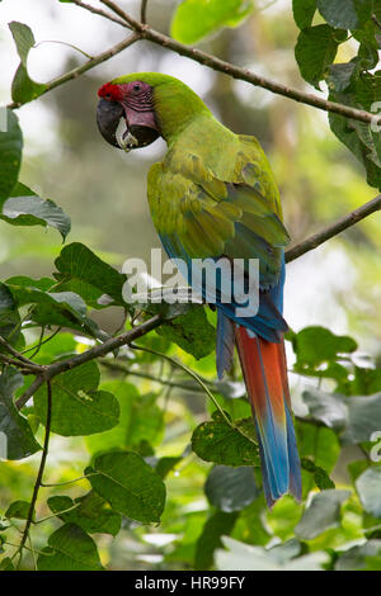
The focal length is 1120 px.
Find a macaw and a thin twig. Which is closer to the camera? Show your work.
Macaw: at (219, 225), depth ≈ 205.7 cm
Thin twig: at (40, 469), depth ≈ 164.3 cm
Compare the depths: 164.3 < 205.7
Closer to the camera: thin twig
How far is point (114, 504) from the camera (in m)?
1.747
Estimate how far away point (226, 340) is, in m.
1.918
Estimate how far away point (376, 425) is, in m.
1.887
